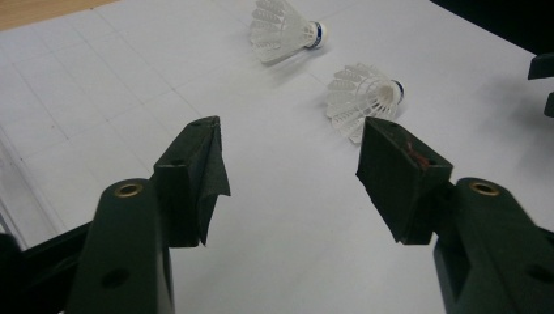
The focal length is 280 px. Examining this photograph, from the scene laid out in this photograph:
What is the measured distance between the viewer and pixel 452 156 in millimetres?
416

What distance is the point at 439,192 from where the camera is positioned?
8.1 centimetres

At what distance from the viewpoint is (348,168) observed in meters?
0.375
